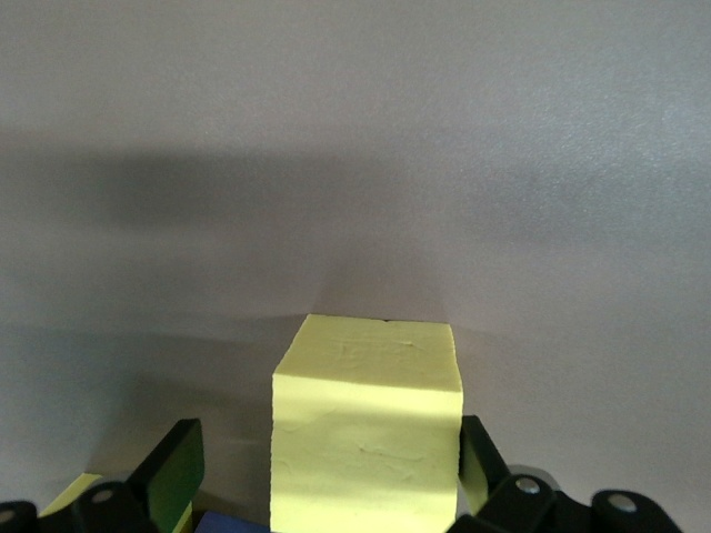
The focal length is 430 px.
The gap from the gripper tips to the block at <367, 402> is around 1.5 in.
